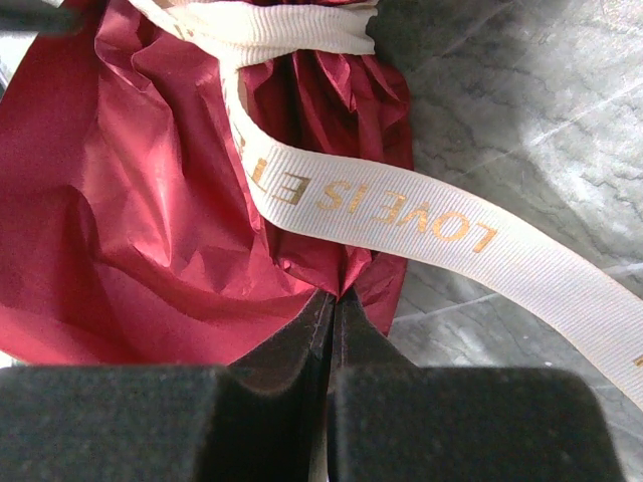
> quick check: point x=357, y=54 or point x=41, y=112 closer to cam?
Point x=357, y=54.
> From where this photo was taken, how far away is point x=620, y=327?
Roughly 10.8 centimeters.
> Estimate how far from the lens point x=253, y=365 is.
Roughly 8.1 centimeters.
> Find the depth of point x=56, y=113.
Roughly 15.0 centimeters.
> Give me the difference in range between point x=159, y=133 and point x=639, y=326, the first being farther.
Roughly 3.2 centimeters.
